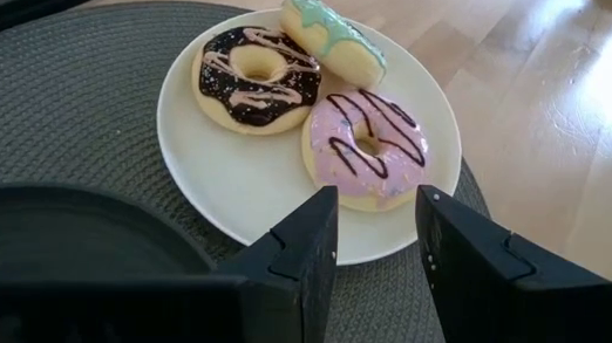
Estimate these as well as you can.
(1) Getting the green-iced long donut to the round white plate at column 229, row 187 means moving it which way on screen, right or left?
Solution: left
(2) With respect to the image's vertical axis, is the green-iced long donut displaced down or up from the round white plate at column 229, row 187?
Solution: up
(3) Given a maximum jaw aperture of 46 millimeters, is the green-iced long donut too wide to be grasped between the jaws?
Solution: no
